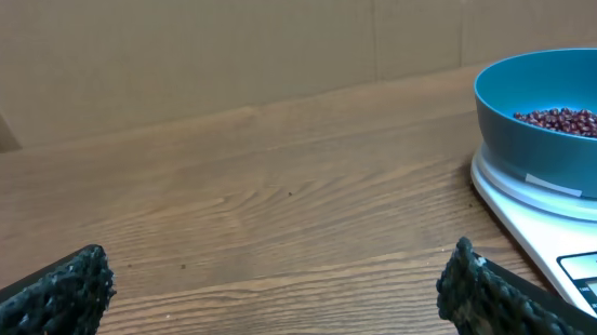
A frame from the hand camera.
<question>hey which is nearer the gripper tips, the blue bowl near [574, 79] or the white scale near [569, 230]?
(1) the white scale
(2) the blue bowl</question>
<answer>(1) the white scale</answer>
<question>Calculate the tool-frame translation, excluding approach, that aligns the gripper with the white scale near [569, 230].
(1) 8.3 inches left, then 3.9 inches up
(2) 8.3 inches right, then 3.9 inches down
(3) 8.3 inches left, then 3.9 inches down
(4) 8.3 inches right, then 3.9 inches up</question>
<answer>(2) 8.3 inches right, then 3.9 inches down</answer>
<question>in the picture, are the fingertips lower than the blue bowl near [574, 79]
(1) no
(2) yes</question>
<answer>(2) yes</answer>
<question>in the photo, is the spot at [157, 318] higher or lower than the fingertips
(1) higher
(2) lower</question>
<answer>(2) lower</answer>
